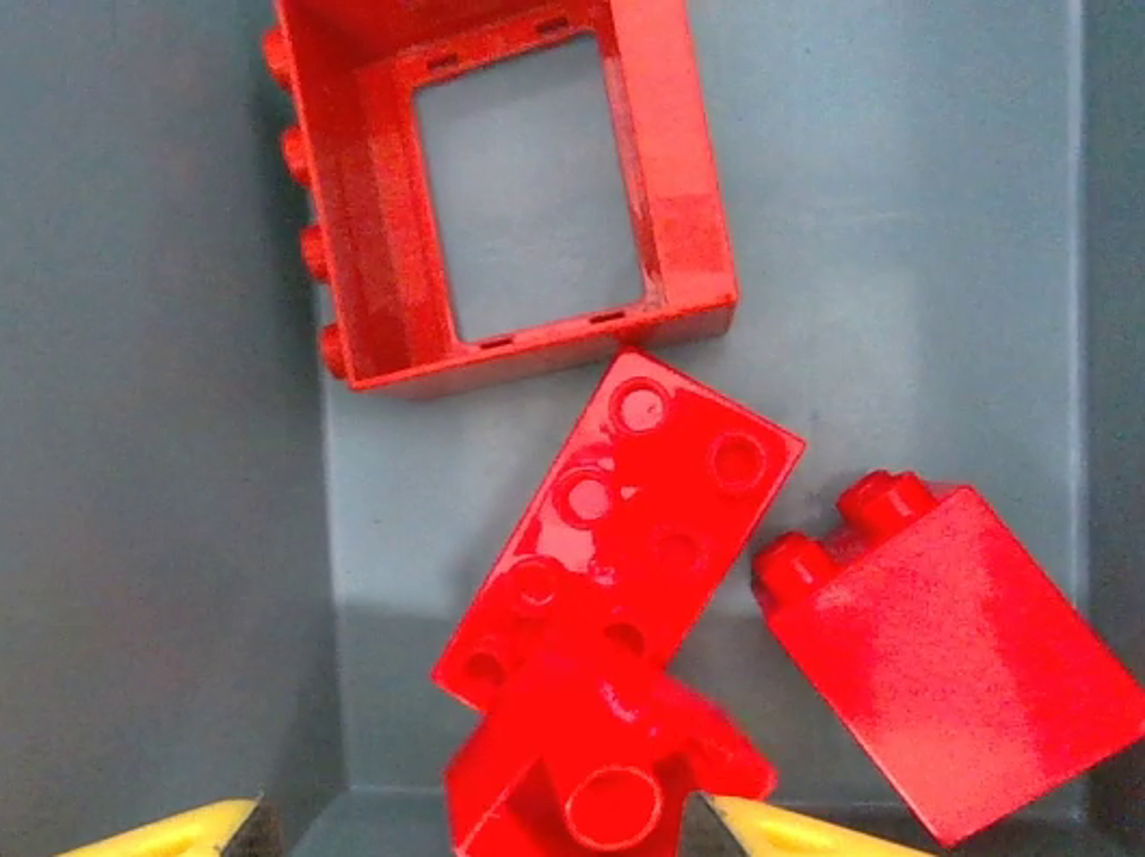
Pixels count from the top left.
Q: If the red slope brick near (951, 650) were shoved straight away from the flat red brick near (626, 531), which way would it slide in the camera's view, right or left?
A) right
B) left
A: A
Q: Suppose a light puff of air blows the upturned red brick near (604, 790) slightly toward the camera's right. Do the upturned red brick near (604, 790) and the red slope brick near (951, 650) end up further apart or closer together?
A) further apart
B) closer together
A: B
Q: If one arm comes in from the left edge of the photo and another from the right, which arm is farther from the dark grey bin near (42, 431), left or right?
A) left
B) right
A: B
